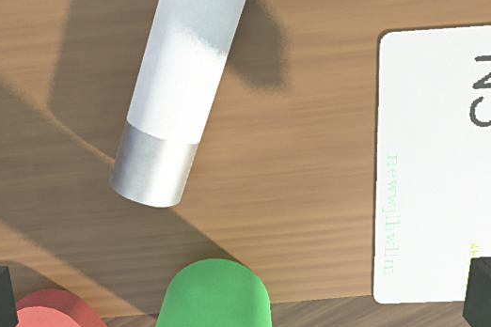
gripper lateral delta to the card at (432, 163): Right: 6 cm
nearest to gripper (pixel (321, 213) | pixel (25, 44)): Pixel (321, 213)
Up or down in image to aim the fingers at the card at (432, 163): Up
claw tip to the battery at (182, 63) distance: 6 cm
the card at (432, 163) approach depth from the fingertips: 4 cm
